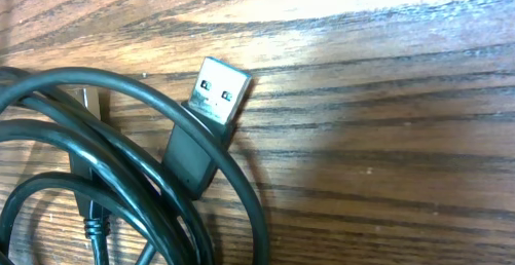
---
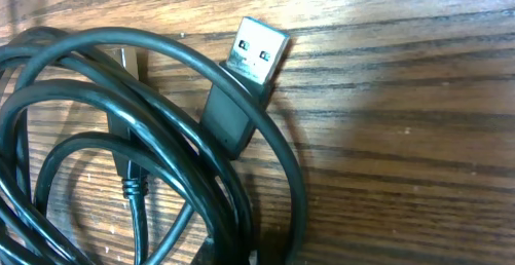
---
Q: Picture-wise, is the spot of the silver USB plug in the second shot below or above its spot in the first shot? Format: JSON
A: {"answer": "above"}
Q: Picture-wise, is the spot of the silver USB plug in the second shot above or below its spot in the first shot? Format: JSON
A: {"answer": "above"}
